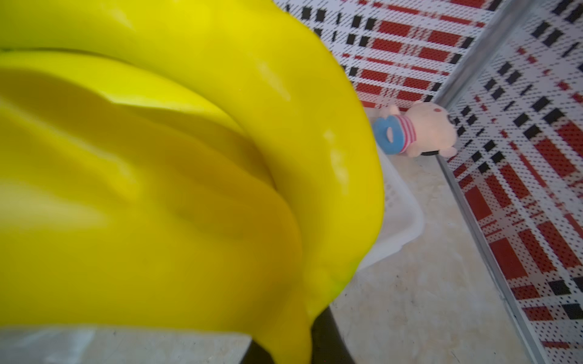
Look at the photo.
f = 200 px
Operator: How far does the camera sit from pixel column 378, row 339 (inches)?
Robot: 11.1 in
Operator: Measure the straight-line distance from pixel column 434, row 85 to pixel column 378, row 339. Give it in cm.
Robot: 56.1 cm
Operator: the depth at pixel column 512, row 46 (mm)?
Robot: 410 mm
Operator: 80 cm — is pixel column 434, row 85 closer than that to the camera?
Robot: yes
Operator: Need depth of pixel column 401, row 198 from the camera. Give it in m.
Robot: 0.292 m
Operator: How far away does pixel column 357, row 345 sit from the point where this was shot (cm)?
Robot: 27.6 cm
